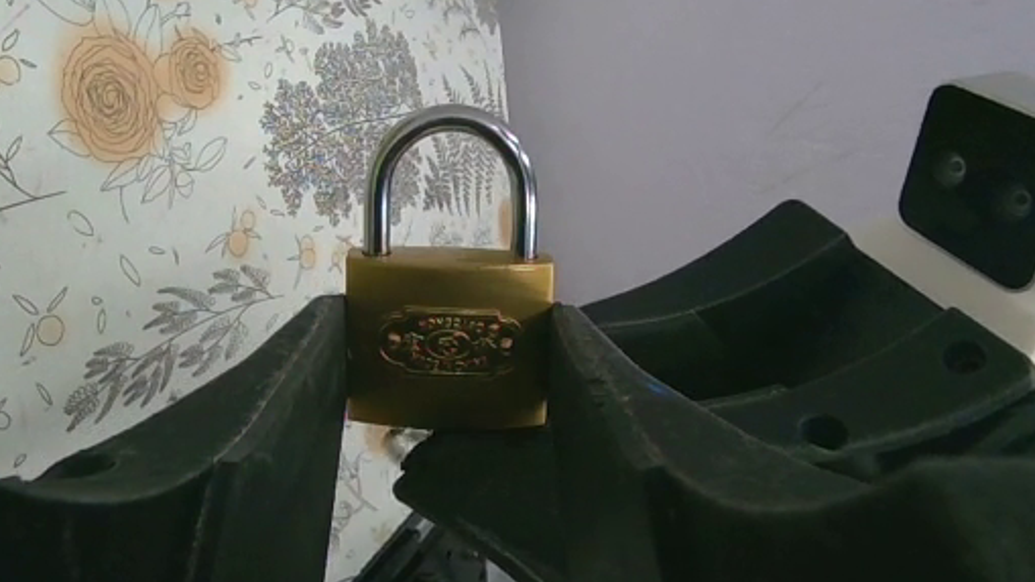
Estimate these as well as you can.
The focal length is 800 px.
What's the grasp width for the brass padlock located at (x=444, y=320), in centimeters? about 3.5 cm
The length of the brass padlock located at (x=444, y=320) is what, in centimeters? about 5.6 cm
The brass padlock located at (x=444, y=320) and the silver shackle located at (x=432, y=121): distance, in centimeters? about 3.5 cm
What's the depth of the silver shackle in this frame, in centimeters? about 14.1 cm
